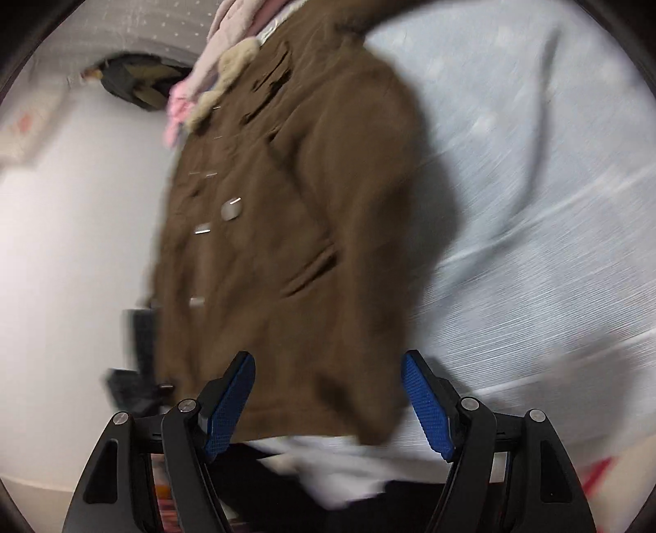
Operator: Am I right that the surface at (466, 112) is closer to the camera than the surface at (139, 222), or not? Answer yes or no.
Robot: yes
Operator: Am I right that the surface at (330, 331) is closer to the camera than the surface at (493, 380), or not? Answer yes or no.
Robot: no
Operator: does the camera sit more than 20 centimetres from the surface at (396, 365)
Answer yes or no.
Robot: no
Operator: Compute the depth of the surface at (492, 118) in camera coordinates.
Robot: The range from the camera to the surface at (492, 118) is 8.5 centimetres.
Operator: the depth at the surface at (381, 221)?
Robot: Looking through the camera, the surface at (381, 221) is about 10.9 centimetres away.
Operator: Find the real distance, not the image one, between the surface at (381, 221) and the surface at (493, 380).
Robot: A string stretched from the surface at (381, 221) to the surface at (493, 380) would measure 9.5 centimetres.
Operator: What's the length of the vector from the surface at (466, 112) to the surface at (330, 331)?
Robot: The 3D distance between the surface at (466, 112) and the surface at (330, 331) comes to 14.5 centimetres.
